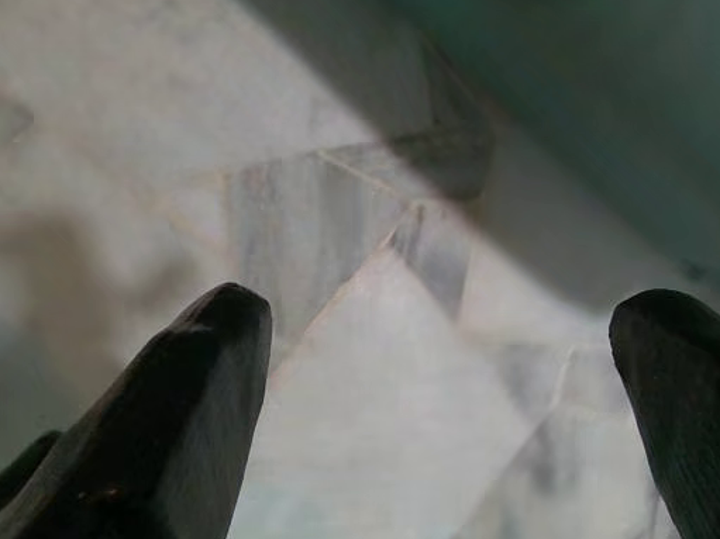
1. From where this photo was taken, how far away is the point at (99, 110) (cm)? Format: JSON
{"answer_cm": 60.6}
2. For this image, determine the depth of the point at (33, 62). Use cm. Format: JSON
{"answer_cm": 59.6}
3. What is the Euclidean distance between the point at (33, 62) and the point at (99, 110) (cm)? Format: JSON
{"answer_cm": 7.6}
